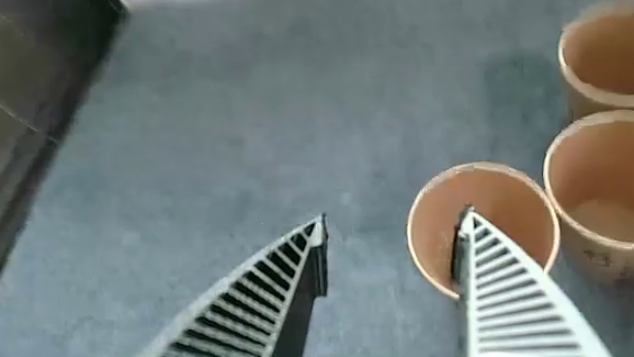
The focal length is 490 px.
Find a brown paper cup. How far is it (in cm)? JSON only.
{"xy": [622, 170], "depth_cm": 29.0}
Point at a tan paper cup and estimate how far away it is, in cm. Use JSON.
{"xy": [630, 55], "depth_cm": 31.2}
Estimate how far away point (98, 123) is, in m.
0.475
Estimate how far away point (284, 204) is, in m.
0.374
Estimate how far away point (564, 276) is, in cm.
29.7
